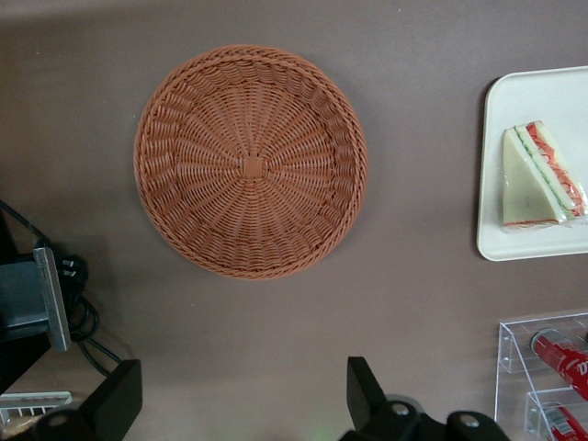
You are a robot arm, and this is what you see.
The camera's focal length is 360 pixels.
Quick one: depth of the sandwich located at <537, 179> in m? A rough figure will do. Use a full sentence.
Relative to the camera, the sandwich located at <537, 179> sits at a depth of 0.44 m.
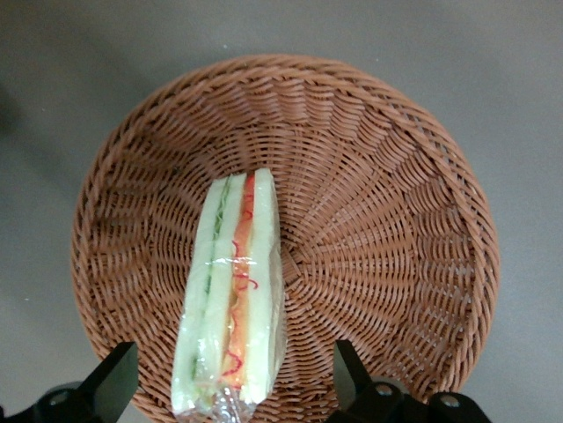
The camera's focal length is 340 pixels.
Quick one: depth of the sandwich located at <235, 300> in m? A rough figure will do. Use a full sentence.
Relative to the camera, the sandwich located at <235, 300> sits at a depth of 0.19 m.
